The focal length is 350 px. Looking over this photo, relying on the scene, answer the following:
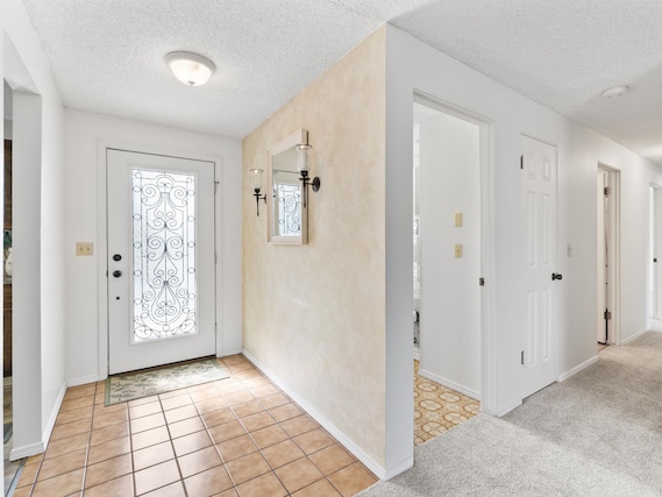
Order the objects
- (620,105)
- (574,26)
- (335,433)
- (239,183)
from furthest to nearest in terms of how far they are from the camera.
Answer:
(239,183), (620,105), (335,433), (574,26)

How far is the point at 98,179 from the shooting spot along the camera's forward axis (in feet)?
10.5

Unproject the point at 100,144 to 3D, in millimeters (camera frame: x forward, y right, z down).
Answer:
(3209, -2066, -932)

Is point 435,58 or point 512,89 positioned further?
point 512,89

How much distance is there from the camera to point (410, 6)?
5.41 ft

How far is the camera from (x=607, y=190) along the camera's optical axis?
3856mm

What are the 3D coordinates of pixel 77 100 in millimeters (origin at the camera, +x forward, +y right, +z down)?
(2902, -2051, -1199)

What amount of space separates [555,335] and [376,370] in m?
1.96

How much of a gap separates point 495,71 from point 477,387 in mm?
2310

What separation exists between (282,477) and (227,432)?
2.05 feet

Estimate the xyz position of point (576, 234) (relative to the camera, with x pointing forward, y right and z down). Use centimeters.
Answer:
(306, 226, -13)

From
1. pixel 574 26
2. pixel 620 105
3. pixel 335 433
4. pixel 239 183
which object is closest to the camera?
pixel 574 26

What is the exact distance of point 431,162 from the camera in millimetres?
3033

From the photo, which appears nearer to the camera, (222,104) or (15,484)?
(15,484)

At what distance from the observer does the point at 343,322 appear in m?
2.14

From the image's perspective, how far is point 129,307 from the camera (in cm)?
336

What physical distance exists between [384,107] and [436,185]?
1387 millimetres

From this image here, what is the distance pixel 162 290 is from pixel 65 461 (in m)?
1.67

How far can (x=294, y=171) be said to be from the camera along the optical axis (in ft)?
8.76

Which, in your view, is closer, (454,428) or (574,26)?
(574,26)

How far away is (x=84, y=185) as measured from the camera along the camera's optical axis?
3.16 meters

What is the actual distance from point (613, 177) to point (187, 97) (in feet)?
14.9

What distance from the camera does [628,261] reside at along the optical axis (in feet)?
13.1
